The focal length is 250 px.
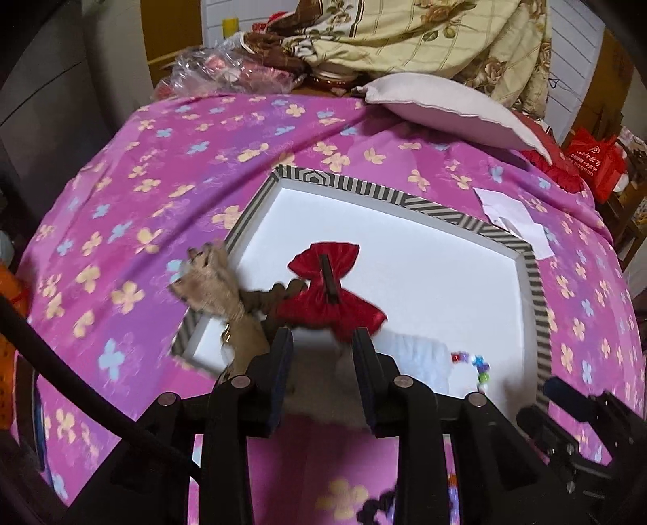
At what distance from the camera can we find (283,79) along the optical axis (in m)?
0.547

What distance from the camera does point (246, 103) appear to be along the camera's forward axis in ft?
1.524

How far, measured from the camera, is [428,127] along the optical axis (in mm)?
405

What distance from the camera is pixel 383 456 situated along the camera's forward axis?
5.99 inches

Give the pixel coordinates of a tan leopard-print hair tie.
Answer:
(210, 282)

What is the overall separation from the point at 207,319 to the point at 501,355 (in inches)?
11.20

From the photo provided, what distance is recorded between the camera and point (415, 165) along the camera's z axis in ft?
1.122

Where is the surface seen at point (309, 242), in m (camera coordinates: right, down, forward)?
(-0.015, -0.029, 0.250)

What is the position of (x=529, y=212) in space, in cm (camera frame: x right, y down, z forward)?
(37.7, -10.8, 33.1)

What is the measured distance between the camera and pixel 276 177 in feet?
0.876

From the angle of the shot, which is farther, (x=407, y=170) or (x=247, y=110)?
(x=247, y=110)

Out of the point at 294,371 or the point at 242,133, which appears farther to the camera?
the point at 242,133

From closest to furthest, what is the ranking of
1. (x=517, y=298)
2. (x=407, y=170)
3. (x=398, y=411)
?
(x=398, y=411) → (x=517, y=298) → (x=407, y=170)

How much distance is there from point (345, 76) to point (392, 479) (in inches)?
33.55

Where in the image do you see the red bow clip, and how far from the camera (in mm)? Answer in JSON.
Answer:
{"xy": [330, 291], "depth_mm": 188}

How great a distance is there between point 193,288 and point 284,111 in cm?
42.5

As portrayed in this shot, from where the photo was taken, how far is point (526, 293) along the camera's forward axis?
0.223m

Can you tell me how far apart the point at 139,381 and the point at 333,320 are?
0.186 meters

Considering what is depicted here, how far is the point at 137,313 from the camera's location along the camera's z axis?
0.197 metres
